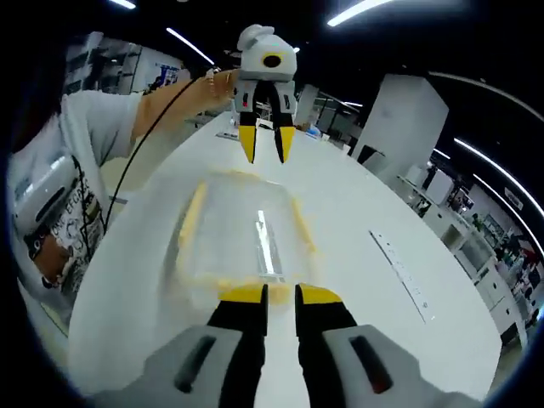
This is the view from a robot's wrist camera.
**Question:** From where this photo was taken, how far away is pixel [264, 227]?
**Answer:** 32.1 cm

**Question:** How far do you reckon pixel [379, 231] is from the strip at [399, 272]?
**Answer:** 15.7 cm

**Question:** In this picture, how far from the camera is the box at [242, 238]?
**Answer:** 28.1 cm

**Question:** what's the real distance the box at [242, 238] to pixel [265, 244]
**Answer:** 3.8 cm

